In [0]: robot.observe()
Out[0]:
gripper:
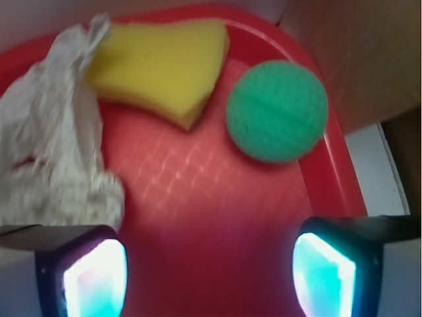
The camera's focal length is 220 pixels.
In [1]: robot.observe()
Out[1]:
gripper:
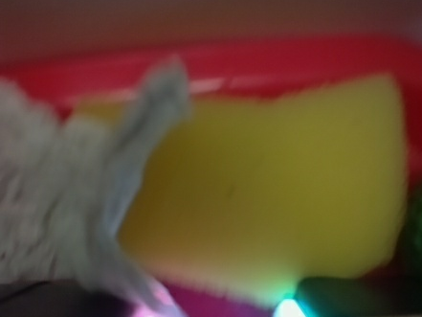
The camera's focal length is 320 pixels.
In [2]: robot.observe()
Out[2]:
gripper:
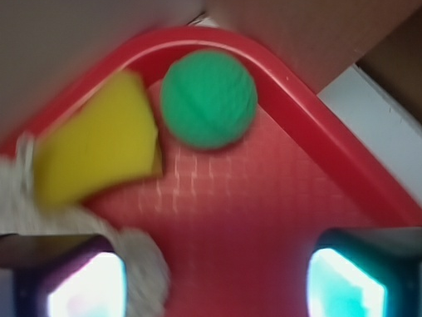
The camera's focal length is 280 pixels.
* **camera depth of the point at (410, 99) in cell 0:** 6.7 cm.
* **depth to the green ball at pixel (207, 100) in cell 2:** 11.1 cm.
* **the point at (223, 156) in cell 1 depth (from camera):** 6.5 cm.
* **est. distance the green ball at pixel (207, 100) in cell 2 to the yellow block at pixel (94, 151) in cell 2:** 5.3 cm.
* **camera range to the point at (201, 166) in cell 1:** 6.5 cm.
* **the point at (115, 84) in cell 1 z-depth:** 6.7 cm.
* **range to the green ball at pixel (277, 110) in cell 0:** 8.3 cm.
